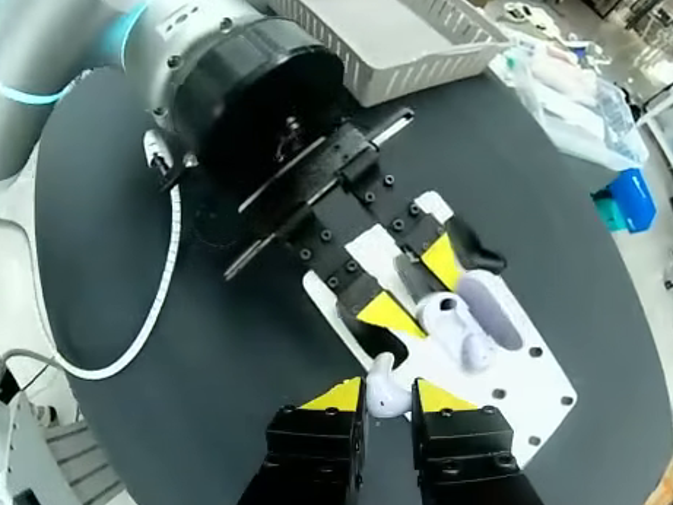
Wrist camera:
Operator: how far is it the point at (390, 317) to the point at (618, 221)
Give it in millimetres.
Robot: around 1316 mm
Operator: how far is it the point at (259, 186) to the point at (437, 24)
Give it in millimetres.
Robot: around 458 mm
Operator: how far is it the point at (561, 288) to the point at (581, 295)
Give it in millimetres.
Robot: around 39 mm
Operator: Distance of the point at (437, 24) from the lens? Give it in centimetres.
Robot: around 38.4 cm
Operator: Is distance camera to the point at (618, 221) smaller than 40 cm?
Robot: no
